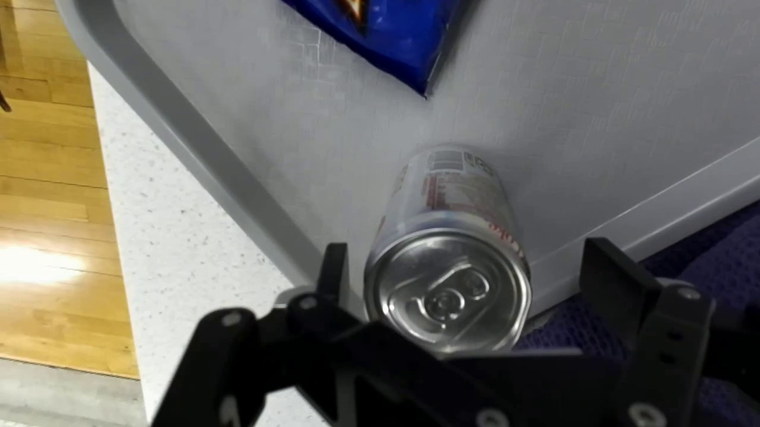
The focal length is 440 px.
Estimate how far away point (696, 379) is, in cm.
8.2
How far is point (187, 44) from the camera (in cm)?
22.4
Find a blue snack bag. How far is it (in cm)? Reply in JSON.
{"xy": [392, 30], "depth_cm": 18.2}
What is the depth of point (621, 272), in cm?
13.5
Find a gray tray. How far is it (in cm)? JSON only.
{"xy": [597, 93], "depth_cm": 20.9}
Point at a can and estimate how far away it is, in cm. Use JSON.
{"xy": [447, 271], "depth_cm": 14.9}
